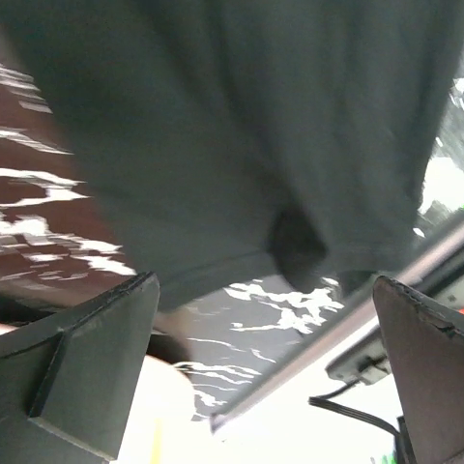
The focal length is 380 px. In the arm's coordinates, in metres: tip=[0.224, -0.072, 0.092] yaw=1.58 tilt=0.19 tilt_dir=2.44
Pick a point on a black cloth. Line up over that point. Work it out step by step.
Black cloth: at (251, 137)
Going straight down, the gripper lands at: (249, 171)
Gap right in the picture ≈ 0.001 m
Gap up in the picture ≈ 0.021 m
Picture right, in the arm's axes = (cos(yaw), sin(yaw)) = (cos(1.58), sin(1.58)) = (-0.009, 1.000)
Picture up, in the arm's axes = (-sin(yaw), cos(yaw)) = (-1.000, -0.009)
Move = gap right × picture right + gap up × picture up = 0.001 × (-0.009, 1.000) + 0.021 × (-1.000, -0.009) = (-0.021, 0.001) m
Goal = tip + move = (0.224, -0.072) + (-0.021, 0.001) = (0.203, -0.071) m
Distance to move = √((-0.021)² + 0.001²) = 0.021 m
Already lined up (within 0.02 m)? 0.021 ≥ 0.02, so no
